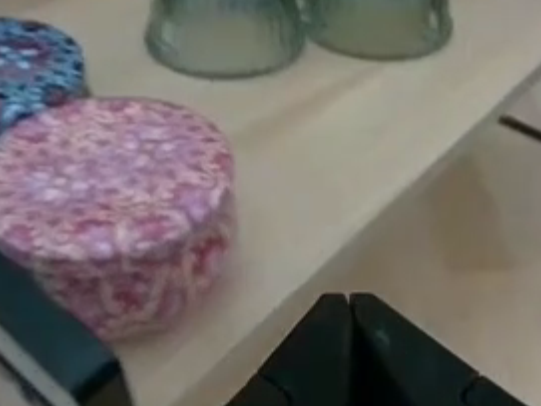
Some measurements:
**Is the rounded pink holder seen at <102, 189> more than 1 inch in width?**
Yes

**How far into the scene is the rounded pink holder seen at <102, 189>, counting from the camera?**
Approximately 0.149 meters.

